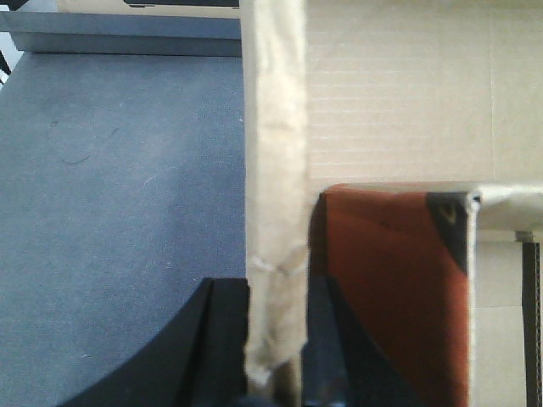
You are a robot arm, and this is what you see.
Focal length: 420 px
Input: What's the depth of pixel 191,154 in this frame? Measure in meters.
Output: Looks like 0.647m.
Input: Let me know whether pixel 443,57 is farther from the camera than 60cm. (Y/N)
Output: N.
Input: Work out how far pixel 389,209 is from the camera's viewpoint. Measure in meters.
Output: Close to 0.115m.
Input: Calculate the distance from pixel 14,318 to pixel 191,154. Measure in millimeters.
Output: Approximately 312mm.
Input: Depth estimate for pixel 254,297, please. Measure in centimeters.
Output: Somewhere near 8.1cm.
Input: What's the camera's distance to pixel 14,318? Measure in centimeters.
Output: About 47.2cm.
